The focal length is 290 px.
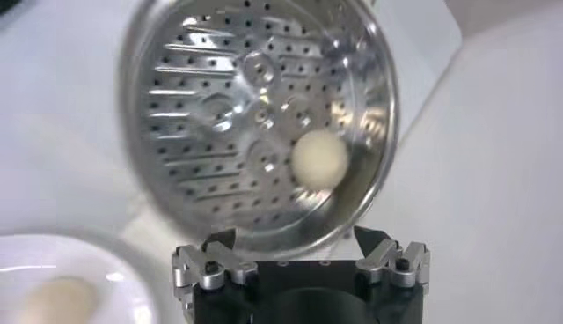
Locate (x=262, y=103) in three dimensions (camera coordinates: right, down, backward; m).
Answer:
(-0.025, -0.076, -0.344)

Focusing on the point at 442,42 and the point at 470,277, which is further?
the point at 442,42

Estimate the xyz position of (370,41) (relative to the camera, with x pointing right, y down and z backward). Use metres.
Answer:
(0.100, -0.144, -0.330)

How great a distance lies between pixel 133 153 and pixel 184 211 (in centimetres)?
8.2

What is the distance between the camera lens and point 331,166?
1.113 ft

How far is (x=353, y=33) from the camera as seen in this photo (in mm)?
342

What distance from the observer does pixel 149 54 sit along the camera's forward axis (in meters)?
0.277

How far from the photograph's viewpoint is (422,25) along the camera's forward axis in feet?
2.107

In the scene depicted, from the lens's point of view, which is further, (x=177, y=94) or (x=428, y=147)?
(x=428, y=147)

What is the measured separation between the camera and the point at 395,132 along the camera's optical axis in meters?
0.339

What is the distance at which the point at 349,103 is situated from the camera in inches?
15.42

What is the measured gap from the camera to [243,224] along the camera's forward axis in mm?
348

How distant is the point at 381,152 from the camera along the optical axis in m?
0.342

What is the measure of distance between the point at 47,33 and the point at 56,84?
0.064m

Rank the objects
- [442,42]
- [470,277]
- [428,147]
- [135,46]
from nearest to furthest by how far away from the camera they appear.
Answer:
[135,46]
[470,277]
[428,147]
[442,42]

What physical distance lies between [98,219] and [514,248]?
56.0 cm

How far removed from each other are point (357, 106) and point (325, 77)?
2.20 inches

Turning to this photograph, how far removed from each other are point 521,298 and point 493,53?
1.698 ft

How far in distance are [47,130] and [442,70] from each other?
2.534 feet

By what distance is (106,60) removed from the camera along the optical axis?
397mm

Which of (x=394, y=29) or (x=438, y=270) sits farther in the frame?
(x=394, y=29)

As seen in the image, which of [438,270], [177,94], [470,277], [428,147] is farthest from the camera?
[428,147]

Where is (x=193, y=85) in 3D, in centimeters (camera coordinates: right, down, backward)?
(-9.5, -8.6, -30.6)
